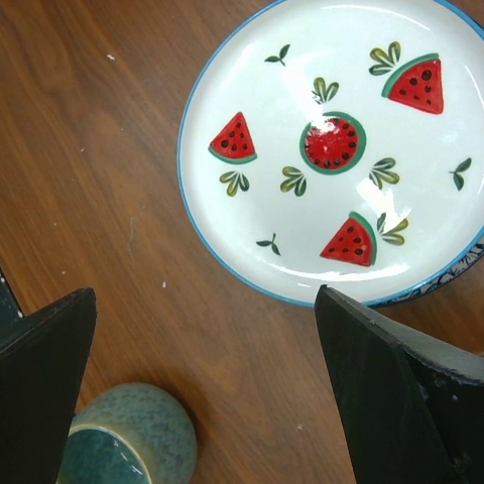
How far off is the watermelon-patterned plate seen at (348, 158) from the hand's fingertips? (in centimetres) Answer: 16.2 cm.
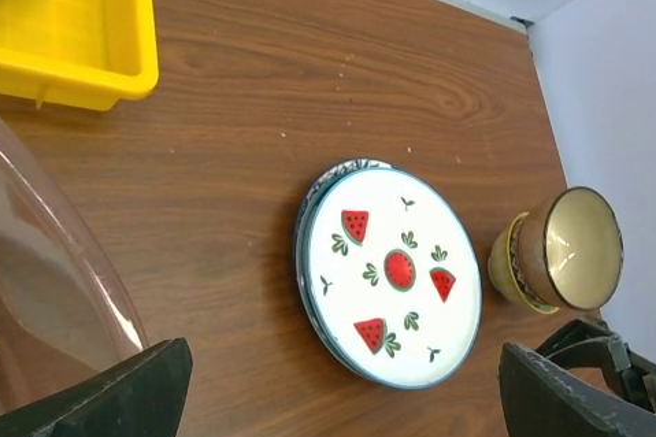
How far off is the yellow tray seen at (63, 34) from the hand's fingertips? (in centimetres) Answer: 37.0 cm.
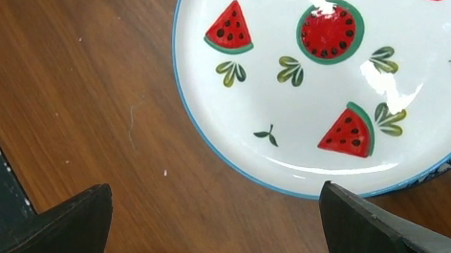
How far off is the watermelon-patterned plate seen at (345, 44) from the hand's fingertips? (in centimetres) Answer: 14.8 cm.
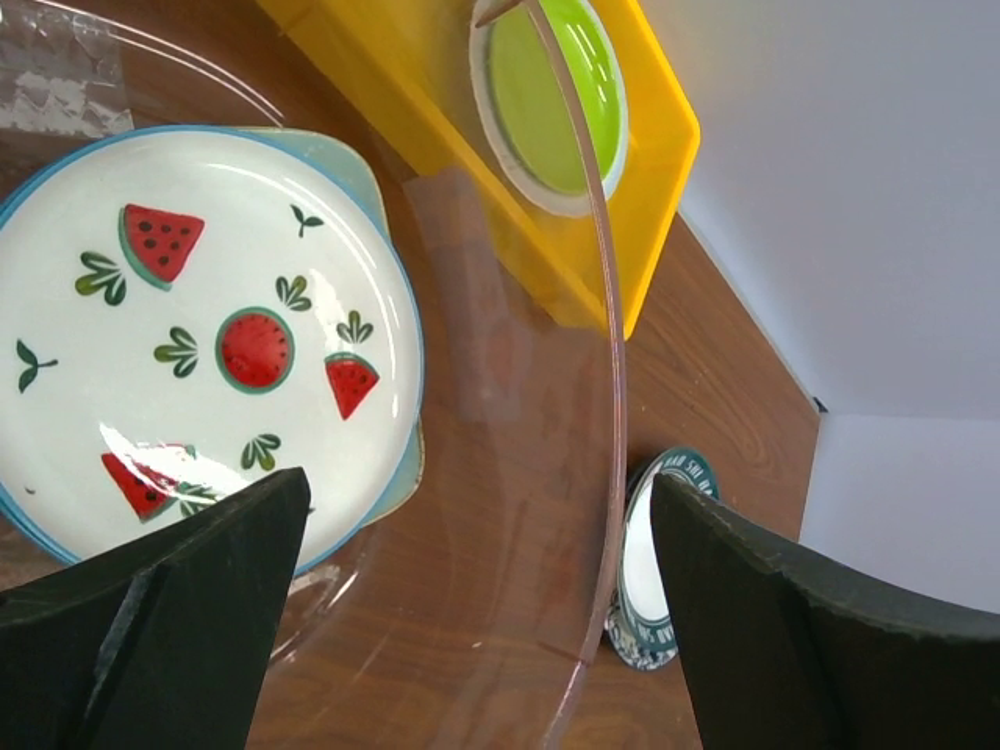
How far off is the watermelon-patterned plate seen at (210, 324) from the hand's fingertips? (in centimetres) Answer: 18.7 cm.
